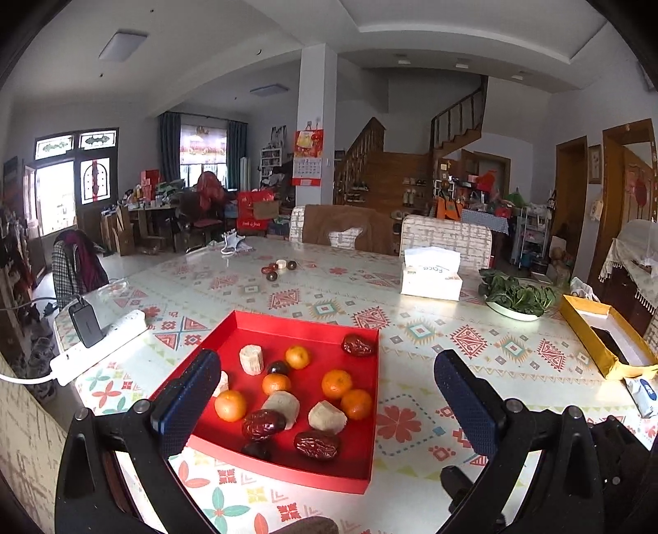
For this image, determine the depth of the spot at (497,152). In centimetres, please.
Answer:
It's about 357.7 centimetres away.
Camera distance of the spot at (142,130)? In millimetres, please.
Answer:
Somewhere near 3531 millimetres.
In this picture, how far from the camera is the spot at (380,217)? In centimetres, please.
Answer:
I'd say 105.4 centimetres.
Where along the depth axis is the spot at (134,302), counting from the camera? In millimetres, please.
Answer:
Around 463 millimetres.
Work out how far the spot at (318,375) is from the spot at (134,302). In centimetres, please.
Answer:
That's roughly 47.0 centimetres.
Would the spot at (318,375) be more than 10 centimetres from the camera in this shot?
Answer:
Yes.
